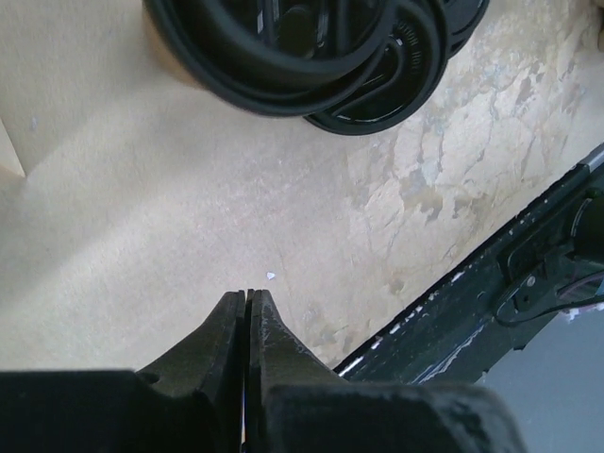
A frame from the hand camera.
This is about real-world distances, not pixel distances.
### Estimate the distance that separates pixel (90, 153) and pixel (135, 75).
4.4 cm.

### Which of these is closer to the viewer: pixel (206, 301) or pixel (19, 207)?
Pixel (19, 207).

### how far away is pixel (476, 237) from the camera in this shot
34.6 cm.

### Range to pixel (505, 37)?
30.8 cm.

### Estimate how far from the lens pixel (135, 75) is.
19.3 cm.

### How far back from the lens is pixel (90, 153)?
19.1 cm.

